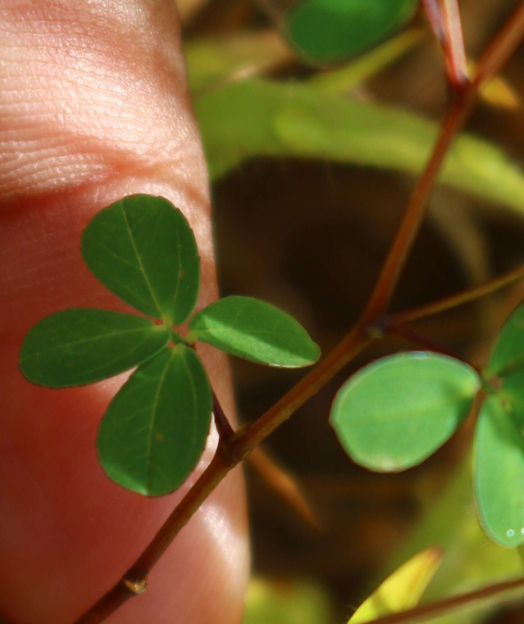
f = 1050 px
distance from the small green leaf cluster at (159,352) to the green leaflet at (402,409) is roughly 13 millimeters
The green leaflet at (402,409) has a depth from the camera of 56 millimeters.
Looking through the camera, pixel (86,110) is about 72 millimeters away.
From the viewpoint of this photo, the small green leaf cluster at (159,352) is 55 millimeters away.
